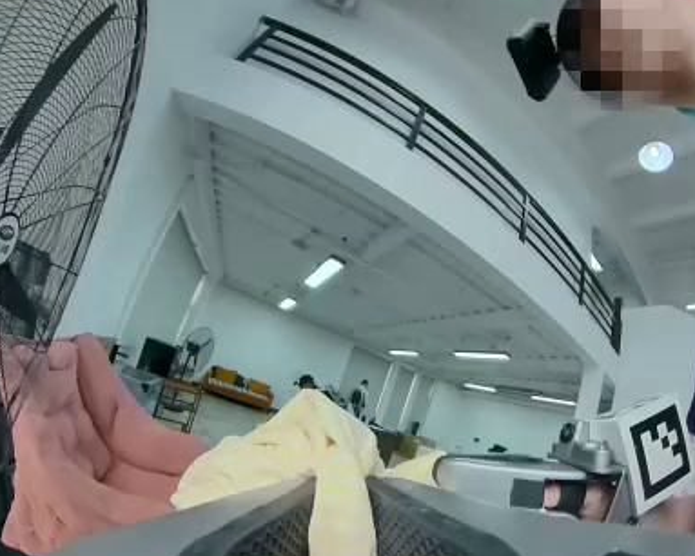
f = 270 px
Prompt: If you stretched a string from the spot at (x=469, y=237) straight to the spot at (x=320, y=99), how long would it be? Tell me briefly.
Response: ~1.58 metres

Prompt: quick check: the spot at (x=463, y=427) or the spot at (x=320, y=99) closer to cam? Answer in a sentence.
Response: I'd say the spot at (x=320, y=99).

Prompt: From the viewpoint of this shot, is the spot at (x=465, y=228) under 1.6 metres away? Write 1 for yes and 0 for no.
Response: 0

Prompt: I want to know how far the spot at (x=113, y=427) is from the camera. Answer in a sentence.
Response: That's 0.78 metres.

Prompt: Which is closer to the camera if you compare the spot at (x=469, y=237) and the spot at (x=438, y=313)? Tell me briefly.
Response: The spot at (x=469, y=237), I think.

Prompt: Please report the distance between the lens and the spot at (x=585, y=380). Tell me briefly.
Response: About 3.15 metres from the camera.

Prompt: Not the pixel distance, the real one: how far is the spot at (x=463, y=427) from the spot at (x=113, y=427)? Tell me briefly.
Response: About 7.34 metres.

